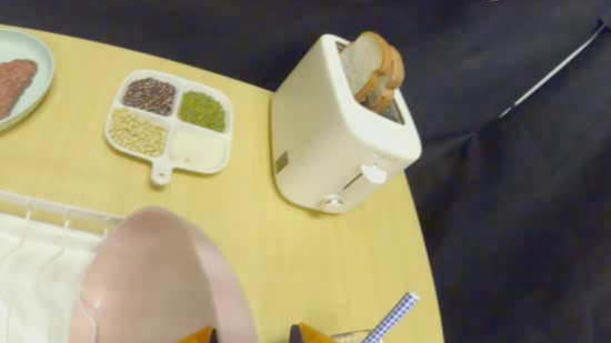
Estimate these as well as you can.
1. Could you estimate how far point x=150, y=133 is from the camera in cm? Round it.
42
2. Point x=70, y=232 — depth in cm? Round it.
29
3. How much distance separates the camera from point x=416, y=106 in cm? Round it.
82
